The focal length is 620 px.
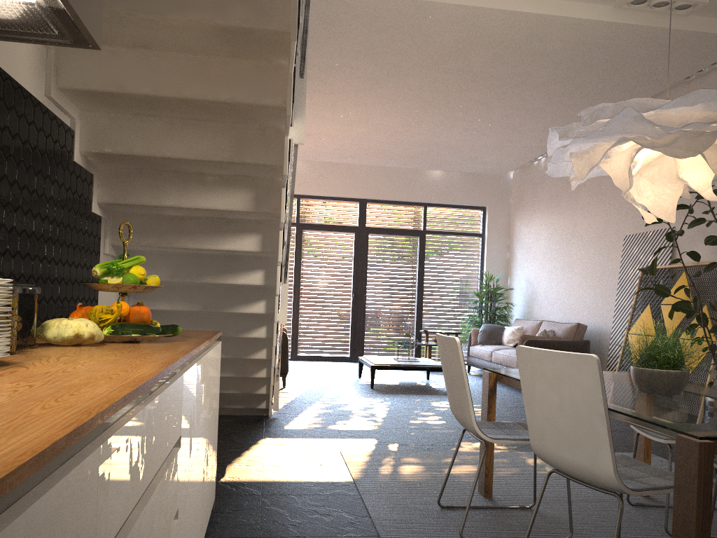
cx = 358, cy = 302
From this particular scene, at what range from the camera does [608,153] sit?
9.53 feet

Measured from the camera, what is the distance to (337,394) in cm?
707

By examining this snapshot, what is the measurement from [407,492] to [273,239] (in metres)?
1.58

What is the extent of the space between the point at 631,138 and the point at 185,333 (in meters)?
2.05

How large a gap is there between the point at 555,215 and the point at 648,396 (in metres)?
7.37

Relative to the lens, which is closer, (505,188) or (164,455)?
(164,455)

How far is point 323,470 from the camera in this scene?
3.88 metres

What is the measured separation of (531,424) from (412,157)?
8.03 m

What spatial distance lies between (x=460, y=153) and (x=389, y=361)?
11.6 feet

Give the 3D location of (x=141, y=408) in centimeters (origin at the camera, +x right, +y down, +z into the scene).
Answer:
(-41, 20, 118)

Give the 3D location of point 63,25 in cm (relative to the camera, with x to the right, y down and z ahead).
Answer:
(-73, -69, 154)

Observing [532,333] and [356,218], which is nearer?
[532,333]

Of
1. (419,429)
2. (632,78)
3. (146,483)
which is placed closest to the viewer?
(146,483)

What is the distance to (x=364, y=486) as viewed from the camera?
3547 mm

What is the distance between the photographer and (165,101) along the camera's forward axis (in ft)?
7.98

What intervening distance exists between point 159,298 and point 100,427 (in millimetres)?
2959

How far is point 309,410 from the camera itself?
19.7ft

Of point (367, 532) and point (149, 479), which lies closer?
point (149, 479)

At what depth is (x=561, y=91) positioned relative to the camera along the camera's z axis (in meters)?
6.68

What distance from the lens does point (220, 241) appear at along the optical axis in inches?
128

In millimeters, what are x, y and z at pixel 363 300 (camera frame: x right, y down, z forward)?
(81, -53, 11031)

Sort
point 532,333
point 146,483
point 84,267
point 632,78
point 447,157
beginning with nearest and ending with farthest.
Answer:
point 146,483 < point 84,267 < point 632,78 < point 532,333 < point 447,157

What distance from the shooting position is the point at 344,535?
281 centimetres
